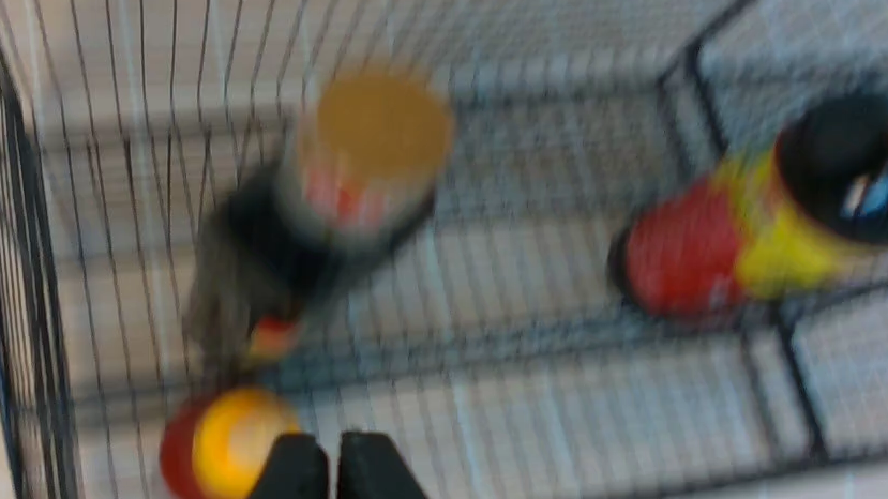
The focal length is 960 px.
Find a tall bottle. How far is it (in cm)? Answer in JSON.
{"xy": [860, 184], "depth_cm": 31.6}
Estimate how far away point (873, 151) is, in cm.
31.2
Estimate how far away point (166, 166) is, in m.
0.508
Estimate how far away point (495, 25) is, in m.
0.568
